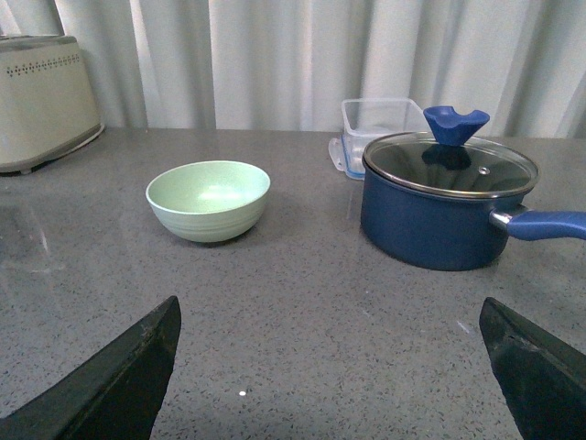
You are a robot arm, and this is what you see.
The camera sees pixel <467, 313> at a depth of 11.9 in.
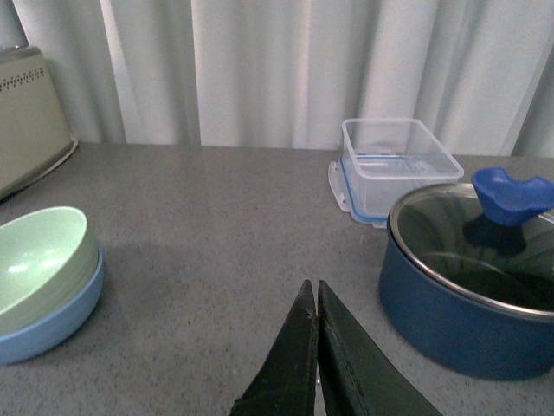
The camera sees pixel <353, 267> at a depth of 14.7 in.
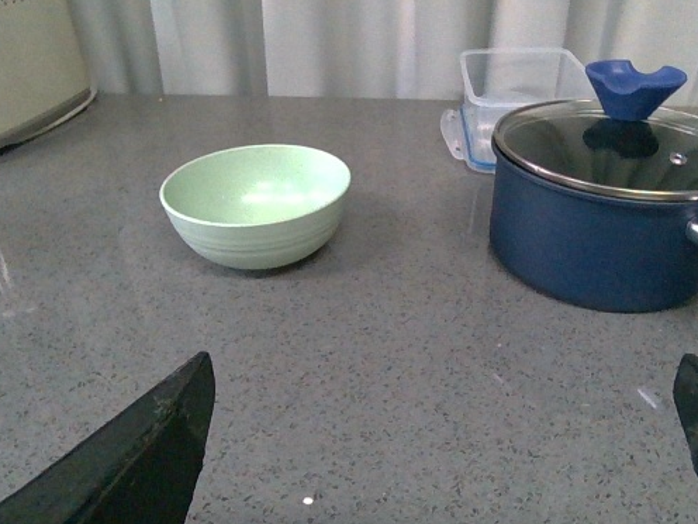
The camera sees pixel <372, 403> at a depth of 11.5 in.
